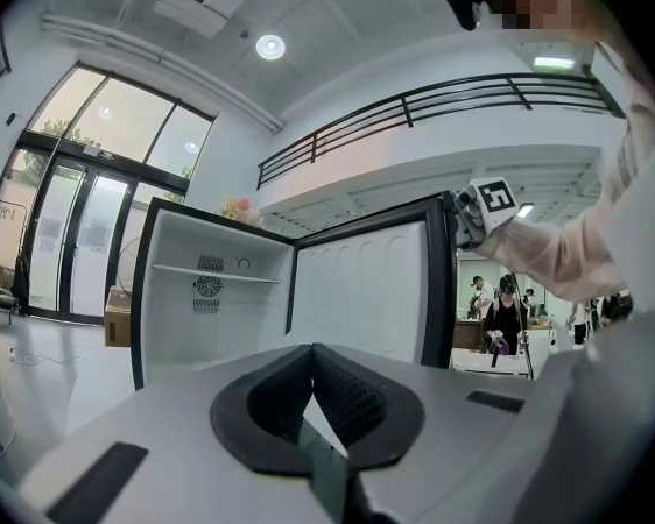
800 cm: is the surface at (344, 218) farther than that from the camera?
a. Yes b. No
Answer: b
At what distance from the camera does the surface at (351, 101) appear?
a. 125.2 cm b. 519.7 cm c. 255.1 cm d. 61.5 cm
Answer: c
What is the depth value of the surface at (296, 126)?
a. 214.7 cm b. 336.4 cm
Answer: b
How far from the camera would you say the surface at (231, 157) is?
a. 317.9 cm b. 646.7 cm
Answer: a
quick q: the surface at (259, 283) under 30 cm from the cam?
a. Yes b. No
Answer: b
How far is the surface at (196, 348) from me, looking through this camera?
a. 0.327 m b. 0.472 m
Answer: b
